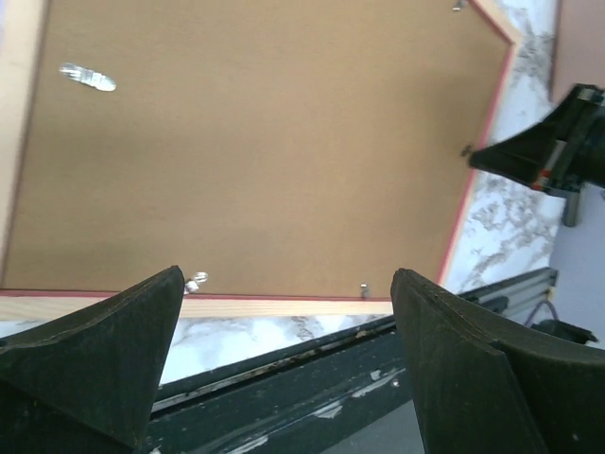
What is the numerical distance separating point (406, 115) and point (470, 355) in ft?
1.025

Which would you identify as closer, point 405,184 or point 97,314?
point 97,314

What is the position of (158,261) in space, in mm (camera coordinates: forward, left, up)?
(248, 99, -20)

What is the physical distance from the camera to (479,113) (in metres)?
0.429

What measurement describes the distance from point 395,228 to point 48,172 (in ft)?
0.991

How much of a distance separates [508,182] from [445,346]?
1.696 ft

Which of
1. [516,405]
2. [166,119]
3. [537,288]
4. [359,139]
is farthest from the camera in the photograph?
[537,288]

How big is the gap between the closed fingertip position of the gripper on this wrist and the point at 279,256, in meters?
0.158

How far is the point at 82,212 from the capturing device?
214mm

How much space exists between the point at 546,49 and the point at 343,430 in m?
0.566

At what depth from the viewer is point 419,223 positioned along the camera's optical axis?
0.410 metres

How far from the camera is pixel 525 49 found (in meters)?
0.469

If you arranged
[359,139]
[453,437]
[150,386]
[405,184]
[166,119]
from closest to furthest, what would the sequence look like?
[453,437]
[150,386]
[166,119]
[359,139]
[405,184]

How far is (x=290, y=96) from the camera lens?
0.275 metres

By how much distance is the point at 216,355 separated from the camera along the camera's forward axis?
29.8 centimetres

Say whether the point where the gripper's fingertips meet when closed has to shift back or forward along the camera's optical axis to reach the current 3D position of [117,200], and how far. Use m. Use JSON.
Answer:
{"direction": "forward", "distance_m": 0.075}

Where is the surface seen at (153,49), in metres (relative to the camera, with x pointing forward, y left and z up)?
(0.216, 0.089, 0.107)

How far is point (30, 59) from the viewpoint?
185 millimetres

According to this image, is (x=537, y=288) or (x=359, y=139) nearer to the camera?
(x=359, y=139)

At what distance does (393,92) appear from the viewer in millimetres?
336

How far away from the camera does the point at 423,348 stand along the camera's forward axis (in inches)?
4.42

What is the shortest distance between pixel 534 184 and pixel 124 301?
0.380 m

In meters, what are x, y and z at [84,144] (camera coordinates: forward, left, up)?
(0.207, 0.124, 0.049)

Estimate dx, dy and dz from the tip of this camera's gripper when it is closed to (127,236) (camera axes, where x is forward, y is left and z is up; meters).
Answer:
(0.083, 0.106, 0.015)

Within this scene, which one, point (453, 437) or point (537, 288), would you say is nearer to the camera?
point (453, 437)

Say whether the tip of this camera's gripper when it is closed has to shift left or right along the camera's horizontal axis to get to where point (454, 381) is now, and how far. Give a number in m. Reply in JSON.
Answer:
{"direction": "right", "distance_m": 0.043}

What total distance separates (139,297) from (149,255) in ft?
0.478
